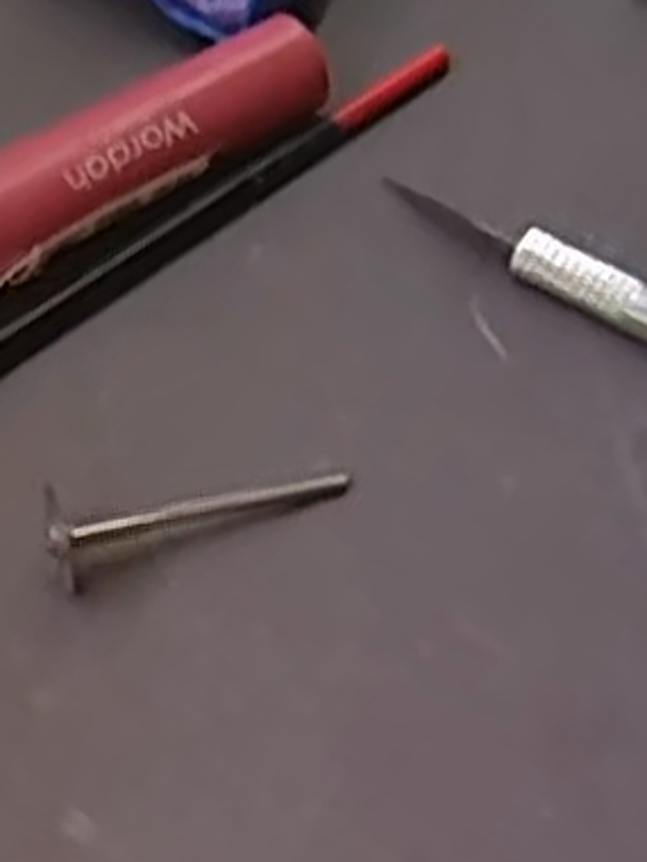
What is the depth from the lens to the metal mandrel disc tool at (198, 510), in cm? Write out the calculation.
Opposite edges: (44, 503), (349, 489)
Physical size across the line of sight ≈ 4.3 cm
Size in the image = √((349 − 44)² + (503 − 489)²) = 305 px
Focal length ≈ 1560 px
Depth = focal length × physical size / size in the image = 1560 × 4.3 / 305 = 22.0 cm
